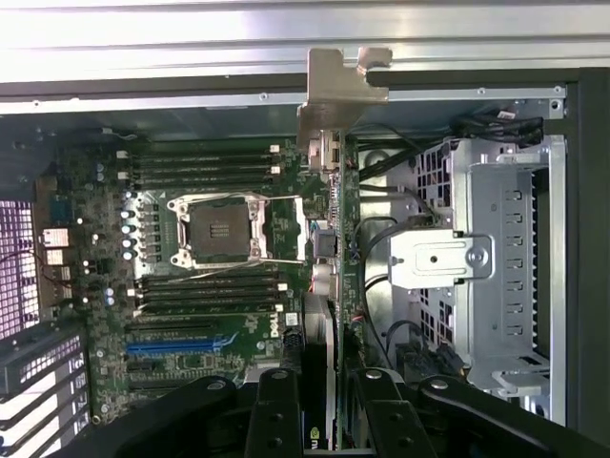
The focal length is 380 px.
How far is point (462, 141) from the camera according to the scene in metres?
0.308

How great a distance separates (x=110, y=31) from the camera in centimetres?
38.7

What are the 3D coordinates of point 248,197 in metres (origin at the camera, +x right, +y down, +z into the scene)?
(-0.056, -0.035, 0.378)

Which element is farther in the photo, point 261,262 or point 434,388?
point 261,262

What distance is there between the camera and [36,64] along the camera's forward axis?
0.385 metres

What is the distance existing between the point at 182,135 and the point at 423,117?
0.711ft

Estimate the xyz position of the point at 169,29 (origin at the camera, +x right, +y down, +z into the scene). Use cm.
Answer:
(-14.1, -21.4, 38.9)

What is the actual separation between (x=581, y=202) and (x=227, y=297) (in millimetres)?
306

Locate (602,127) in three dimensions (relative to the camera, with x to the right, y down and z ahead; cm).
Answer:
(19.1, -6.8, 23.7)

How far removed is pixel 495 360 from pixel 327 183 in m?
0.218

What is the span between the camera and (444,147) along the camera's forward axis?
0.318 m

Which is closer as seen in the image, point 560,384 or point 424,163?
point 560,384

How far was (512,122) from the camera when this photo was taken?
279 millimetres

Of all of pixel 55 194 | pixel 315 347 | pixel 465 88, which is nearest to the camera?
pixel 315 347

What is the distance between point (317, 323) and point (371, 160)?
11.21 inches

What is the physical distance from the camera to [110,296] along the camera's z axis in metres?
0.378

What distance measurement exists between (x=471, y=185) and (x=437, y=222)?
0.150 ft

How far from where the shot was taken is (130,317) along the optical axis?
0.381 meters

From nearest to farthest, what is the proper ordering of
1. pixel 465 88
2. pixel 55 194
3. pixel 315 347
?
pixel 315 347 < pixel 465 88 < pixel 55 194

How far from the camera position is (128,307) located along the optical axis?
38.1 centimetres

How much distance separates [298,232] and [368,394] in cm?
29.2

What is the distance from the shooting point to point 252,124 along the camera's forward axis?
0.308 m

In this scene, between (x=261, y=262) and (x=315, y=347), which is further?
(x=261, y=262)
